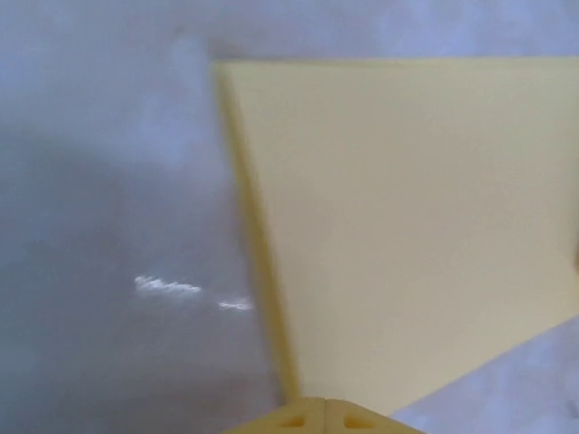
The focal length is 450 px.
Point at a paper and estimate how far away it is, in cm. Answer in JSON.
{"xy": [430, 196], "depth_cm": 13.6}
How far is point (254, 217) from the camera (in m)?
0.108
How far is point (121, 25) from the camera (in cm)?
9.4
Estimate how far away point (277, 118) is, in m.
0.111
